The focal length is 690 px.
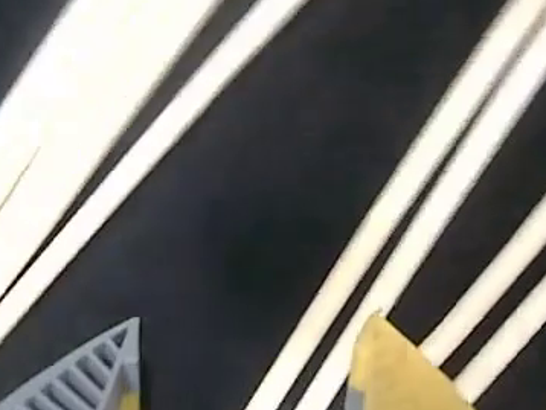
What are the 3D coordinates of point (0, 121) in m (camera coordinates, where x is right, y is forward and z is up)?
(-0.058, 0.143, 0.018)

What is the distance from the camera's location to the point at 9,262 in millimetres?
147

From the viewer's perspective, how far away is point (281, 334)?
14.9cm

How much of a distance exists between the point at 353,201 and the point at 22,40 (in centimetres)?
7.7

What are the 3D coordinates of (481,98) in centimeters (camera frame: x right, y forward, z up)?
(4.0, 14.4, 2.1)

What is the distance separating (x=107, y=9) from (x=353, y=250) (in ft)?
0.23

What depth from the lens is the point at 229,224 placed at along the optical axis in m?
0.15

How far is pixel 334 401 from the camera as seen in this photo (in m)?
0.15

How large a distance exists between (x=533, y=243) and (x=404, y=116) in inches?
1.43

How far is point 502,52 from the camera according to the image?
0.471 feet

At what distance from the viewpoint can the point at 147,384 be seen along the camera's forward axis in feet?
0.47

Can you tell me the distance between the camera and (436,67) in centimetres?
14.4

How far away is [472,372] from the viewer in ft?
0.49

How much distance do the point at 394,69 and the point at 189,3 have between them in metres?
0.04

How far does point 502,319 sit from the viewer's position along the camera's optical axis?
0.15 m

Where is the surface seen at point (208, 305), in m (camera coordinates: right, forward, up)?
(-0.014, 0.149, -0.022)

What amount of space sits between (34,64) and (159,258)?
0.159 ft

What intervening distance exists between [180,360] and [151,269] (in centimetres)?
2.1
